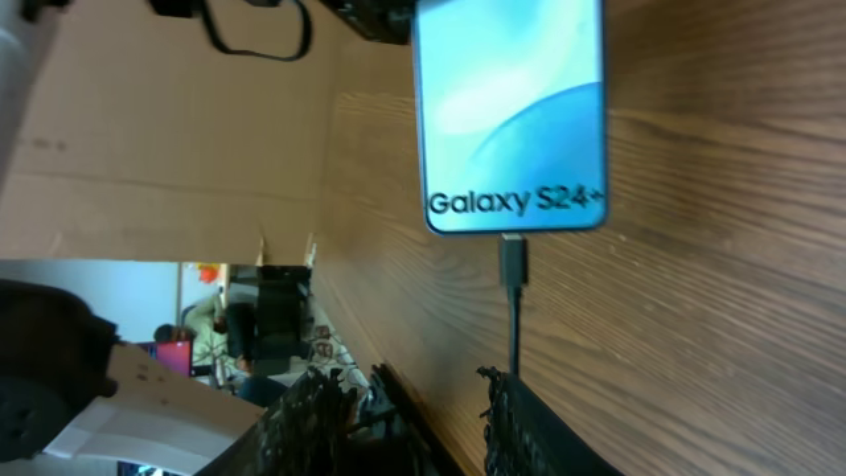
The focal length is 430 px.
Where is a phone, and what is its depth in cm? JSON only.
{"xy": [509, 53], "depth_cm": 16.8}
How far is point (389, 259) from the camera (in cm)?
60.1
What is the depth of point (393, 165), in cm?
60.4
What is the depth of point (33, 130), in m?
0.647
